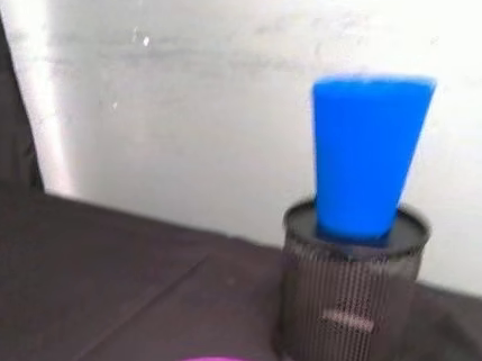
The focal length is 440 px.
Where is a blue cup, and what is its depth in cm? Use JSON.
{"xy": [369, 119], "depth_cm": 21.8}
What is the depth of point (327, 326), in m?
0.262
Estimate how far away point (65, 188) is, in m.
1.047
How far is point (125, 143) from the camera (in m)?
0.894
